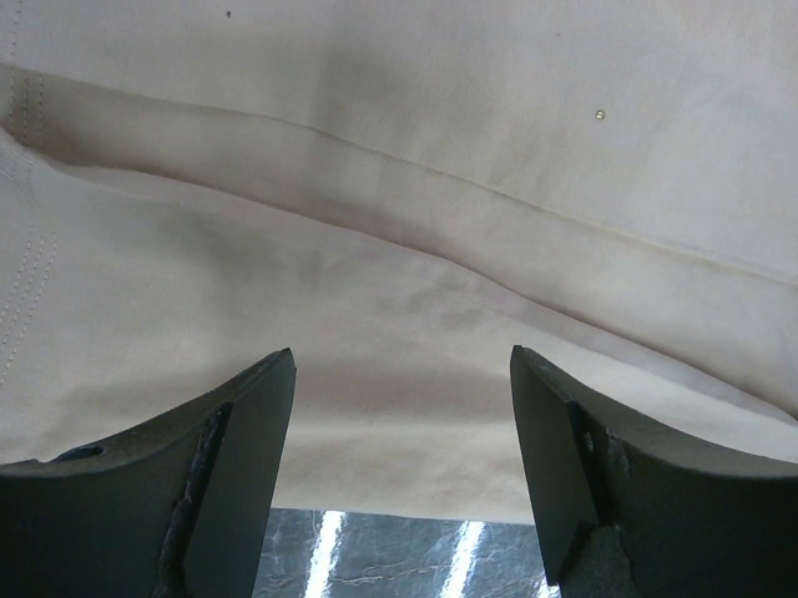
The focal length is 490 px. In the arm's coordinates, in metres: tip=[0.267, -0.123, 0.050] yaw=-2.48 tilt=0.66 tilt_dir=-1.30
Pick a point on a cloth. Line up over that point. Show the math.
Cloth: pixel (414, 202)
Going straight down, the gripper lands at: (372, 323)
Error right in the image ≈ 0.016 m
Error up in the image ≈ 0.046 m
Image right, in the arm's axes = (cos(yaw), sin(yaw)) = (cos(-2.48), sin(-2.48)) = (-0.789, -0.614)
Image up, in the arm's axes = (-sin(yaw), cos(yaw)) = (0.614, -0.789)
Move = error right × image right + error up × image up = 0.016 × (-0.789, -0.614) + 0.046 × (0.614, -0.789) = (0.016, -0.046) m
Target = tip + move = (0.267, -0.123) + (0.016, -0.046) = (0.283, -0.169) m
Length of the move = √(0.016² + (-0.046)²) = 0.049 m
Lined up before the move (within 0.02 m)? 0.049 ≥ 0.02, so no
